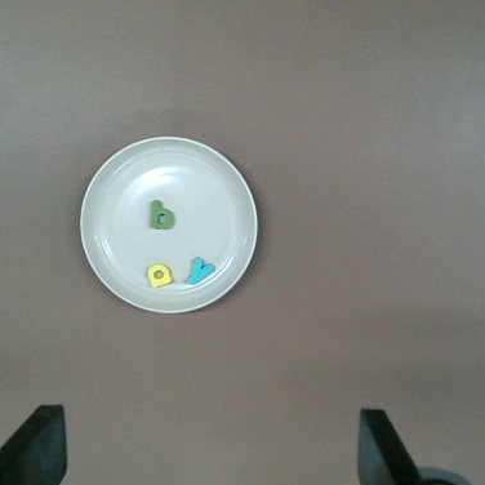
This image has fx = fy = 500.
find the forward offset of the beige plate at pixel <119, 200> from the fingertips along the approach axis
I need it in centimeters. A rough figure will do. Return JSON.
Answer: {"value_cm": 42}
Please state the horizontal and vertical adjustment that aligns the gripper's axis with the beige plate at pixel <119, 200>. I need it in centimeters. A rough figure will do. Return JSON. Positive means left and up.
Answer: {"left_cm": 14, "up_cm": 5}
